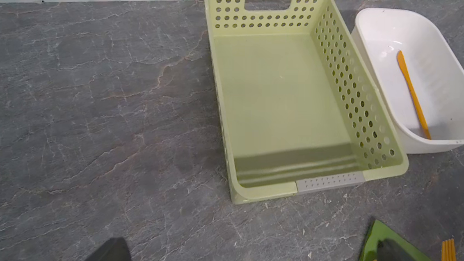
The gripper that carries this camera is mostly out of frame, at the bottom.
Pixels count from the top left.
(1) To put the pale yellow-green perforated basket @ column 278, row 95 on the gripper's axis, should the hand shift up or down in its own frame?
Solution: down
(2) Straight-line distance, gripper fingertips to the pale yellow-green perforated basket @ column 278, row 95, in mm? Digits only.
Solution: 347
